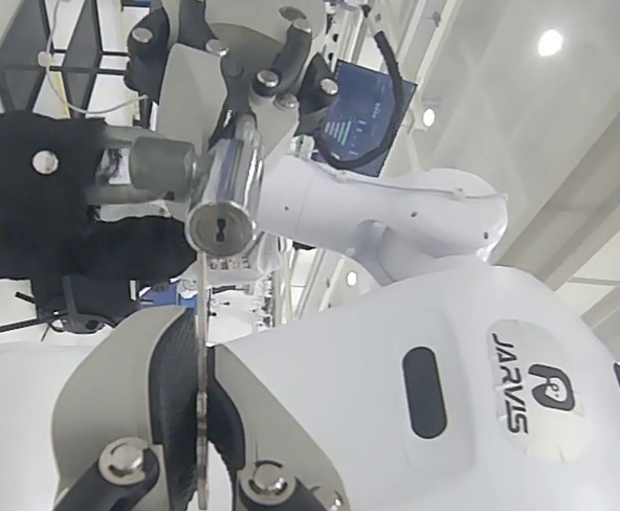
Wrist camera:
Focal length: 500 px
What's the depth to the surface at x=461, y=136, in meters? Reply in plain English.
The camera sees the surface at x=461, y=136 at a depth of 5.381 m.
Give me the range from the camera to the surface at x=389, y=241. Give it in meters. Reply in plain English.
The photo places the surface at x=389, y=241 at a depth of 0.557 m.
Less than 0.096 m between the lens and the surface at x=152, y=155?
no
What is the true 3D distance from the surface at x=152, y=155 to the surface at x=461, y=136, in meters? Reply in plain English.
As the crow flies, the surface at x=152, y=155 to the surface at x=461, y=136 is 5.539 m.
Depth estimate for the surface at x=154, y=30, please. Give it in meters. Reply in plain English.
In this image, the depth of the surface at x=154, y=30 is roughly 0.197 m.
What's the camera's distance to the surface at x=531, y=127, in meters? Reply in plain English.
The surface at x=531, y=127 lies at roughly 4.799 m from the camera.
